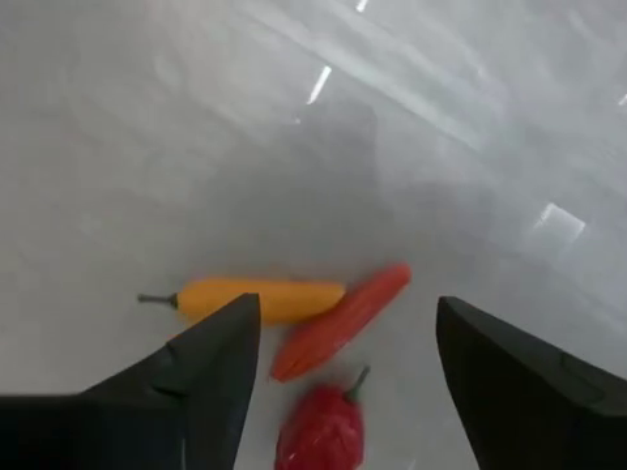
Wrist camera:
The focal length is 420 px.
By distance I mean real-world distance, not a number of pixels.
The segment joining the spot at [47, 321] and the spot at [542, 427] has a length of 16.0 cm.
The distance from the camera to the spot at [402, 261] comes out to 14.7 cm.
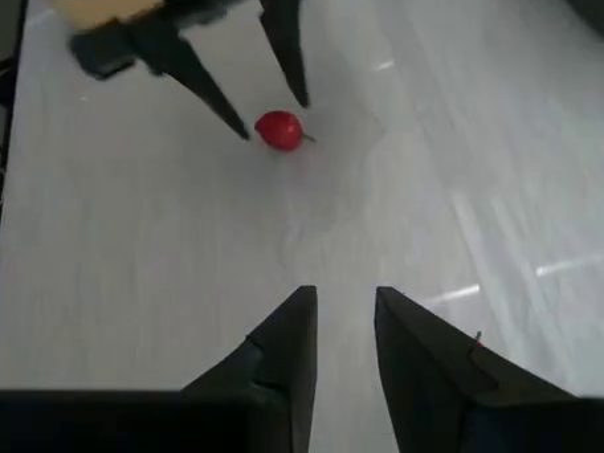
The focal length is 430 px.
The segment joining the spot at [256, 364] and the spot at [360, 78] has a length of 33.2 cm.
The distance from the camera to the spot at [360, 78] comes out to 35.9 cm.
